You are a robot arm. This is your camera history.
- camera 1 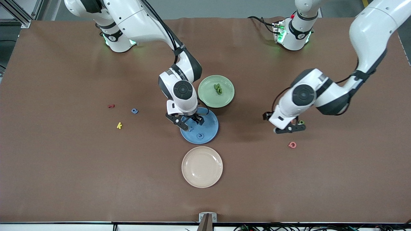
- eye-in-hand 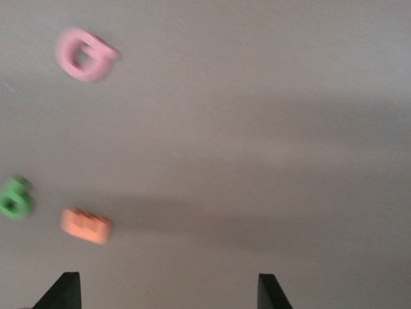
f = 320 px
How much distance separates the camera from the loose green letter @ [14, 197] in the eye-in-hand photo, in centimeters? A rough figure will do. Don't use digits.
Twenty-five centimetres.
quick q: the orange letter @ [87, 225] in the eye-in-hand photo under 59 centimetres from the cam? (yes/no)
Yes.
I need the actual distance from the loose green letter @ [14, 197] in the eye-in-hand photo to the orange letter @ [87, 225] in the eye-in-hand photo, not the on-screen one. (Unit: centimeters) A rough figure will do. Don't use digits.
Six centimetres.
